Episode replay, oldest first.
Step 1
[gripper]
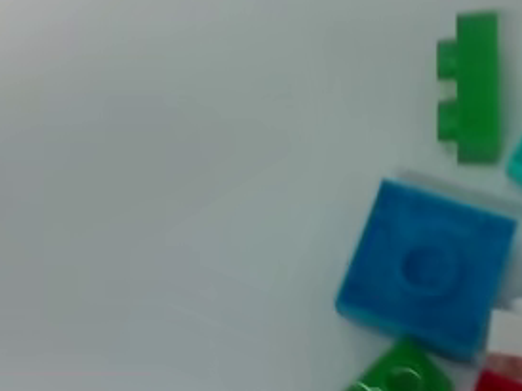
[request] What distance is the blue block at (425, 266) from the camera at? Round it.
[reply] 10in.
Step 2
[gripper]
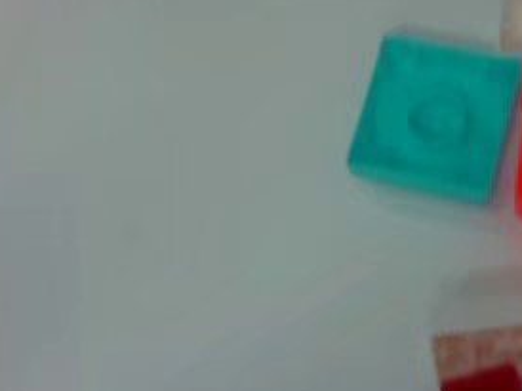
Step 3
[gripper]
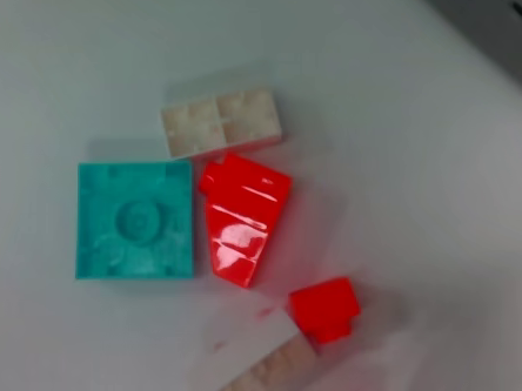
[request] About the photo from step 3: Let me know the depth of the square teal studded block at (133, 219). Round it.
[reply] 8in.
